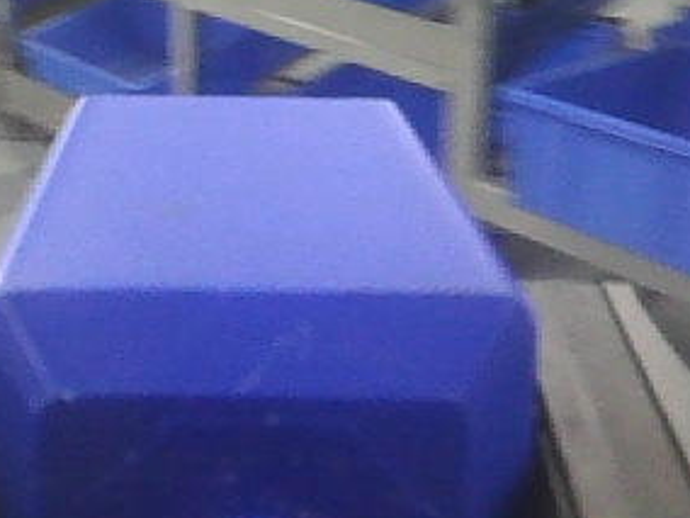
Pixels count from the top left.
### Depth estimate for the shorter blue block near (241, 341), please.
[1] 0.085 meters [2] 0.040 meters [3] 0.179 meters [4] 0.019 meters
[1] 0.085 meters

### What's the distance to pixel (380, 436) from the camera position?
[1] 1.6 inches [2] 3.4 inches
[2] 3.4 inches

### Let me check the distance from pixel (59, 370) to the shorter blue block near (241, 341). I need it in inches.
0.5 inches

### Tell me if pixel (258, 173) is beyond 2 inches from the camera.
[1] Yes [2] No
[1] Yes

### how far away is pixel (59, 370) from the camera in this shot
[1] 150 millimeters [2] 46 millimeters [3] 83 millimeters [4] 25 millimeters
[3] 83 millimeters

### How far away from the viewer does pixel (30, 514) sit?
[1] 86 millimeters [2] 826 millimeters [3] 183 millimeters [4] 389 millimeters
[1] 86 millimeters

